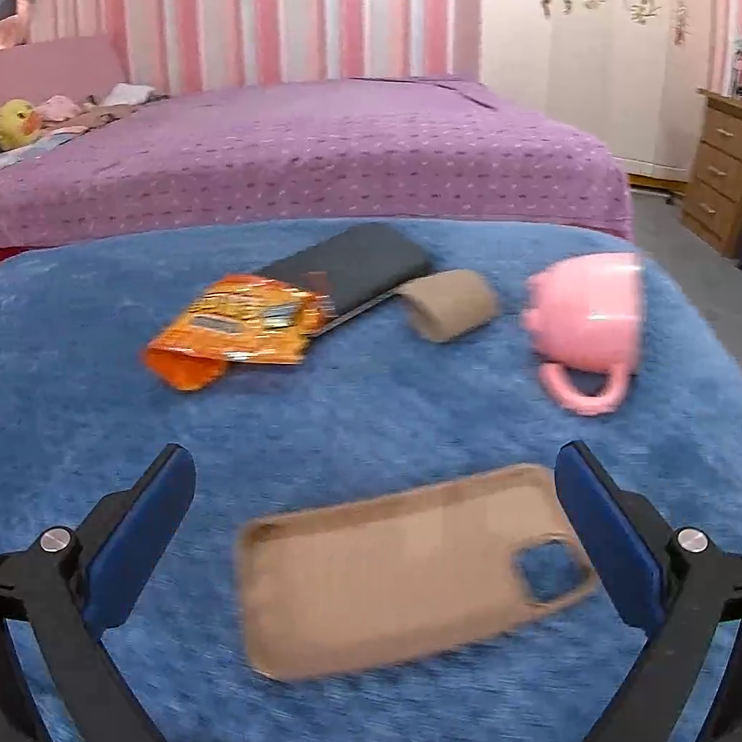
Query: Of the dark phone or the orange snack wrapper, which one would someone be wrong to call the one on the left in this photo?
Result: The dark phone.
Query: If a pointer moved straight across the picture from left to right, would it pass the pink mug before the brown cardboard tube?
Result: No.
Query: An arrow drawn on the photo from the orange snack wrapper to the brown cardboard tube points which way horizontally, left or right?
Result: Right.
